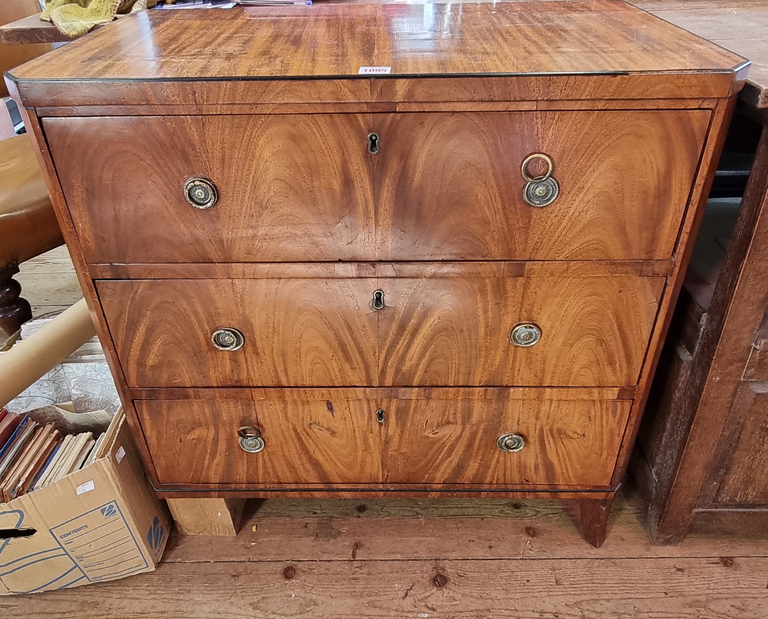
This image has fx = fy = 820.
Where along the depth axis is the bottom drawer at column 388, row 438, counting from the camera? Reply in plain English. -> The picture puts the bottom drawer at column 388, row 438 at a depth of 1.35m.
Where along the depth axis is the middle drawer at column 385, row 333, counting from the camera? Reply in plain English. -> The picture puts the middle drawer at column 385, row 333 at a depth of 1.24m.
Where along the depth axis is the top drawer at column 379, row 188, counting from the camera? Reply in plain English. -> The picture puts the top drawer at column 379, row 188 at a depth of 1.12m.
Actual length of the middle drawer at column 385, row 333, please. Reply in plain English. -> The true length of the middle drawer at column 385, row 333, not its pixel size, is 0.81m.
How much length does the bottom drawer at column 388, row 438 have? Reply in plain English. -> The overall length of the bottom drawer at column 388, row 438 works out to 0.78m.
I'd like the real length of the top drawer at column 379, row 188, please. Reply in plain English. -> Based on the photo, the length of the top drawer at column 379, row 188 is estimated at 0.86m.
